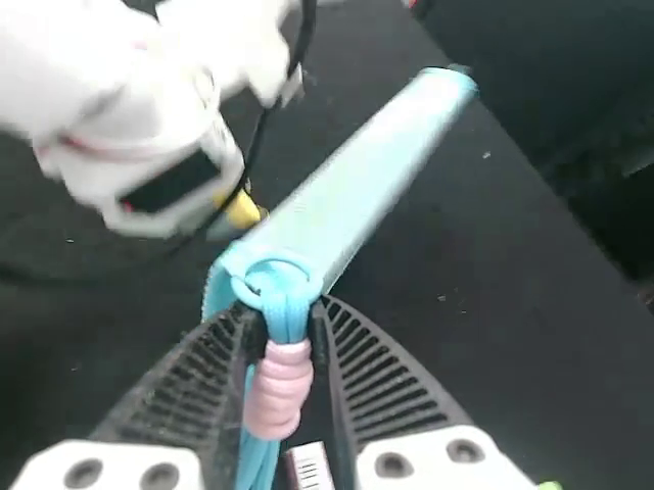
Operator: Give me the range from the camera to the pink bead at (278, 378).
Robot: Its depth is about 5 inches.
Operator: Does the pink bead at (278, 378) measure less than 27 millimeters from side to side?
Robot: Yep
